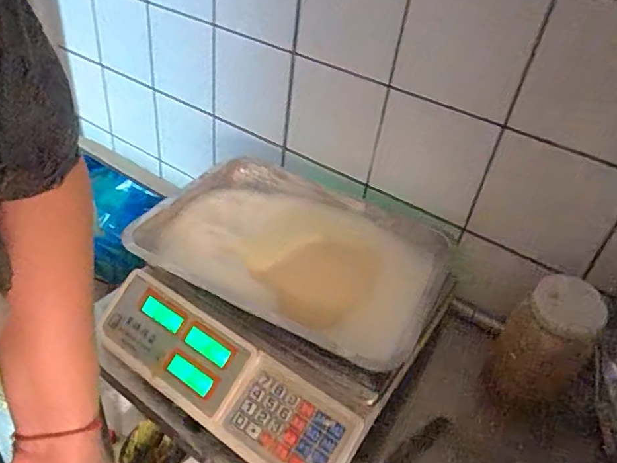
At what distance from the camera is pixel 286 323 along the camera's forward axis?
0.493 metres

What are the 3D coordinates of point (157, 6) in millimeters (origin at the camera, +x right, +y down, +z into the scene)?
(-253, -375, 821)

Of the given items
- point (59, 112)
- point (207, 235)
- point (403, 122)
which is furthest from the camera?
point (403, 122)

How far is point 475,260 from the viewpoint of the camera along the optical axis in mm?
674

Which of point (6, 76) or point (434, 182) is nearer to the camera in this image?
point (6, 76)

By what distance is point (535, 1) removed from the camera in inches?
22.22

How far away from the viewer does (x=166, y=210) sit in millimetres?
613

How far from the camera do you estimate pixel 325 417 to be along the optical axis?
0.495 m

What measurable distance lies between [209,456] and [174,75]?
0.641 meters

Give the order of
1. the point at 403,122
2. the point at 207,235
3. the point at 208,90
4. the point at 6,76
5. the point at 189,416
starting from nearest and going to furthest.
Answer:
the point at 6,76 < the point at 189,416 < the point at 207,235 < the point at 403,122 < the point at 208,90

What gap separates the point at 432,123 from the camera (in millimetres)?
658

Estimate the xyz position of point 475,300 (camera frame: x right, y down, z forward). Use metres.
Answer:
(0.238, 0.098, 0.705)

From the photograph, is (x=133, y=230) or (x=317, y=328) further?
(x=133, y=230)

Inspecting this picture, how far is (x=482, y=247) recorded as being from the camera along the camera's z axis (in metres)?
0.661

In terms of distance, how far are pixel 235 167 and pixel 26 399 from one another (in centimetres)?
46.6

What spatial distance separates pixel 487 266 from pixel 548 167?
14.8 cm

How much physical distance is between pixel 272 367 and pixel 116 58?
28.18 inches

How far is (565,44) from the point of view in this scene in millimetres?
543

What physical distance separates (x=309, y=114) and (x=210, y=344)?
0.395 metres

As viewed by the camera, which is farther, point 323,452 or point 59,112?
point 323,452

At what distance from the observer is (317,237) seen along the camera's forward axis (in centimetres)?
62.6

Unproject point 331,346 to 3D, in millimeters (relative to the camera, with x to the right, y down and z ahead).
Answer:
(22, 112, 480)

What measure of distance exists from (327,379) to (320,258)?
0.148 m
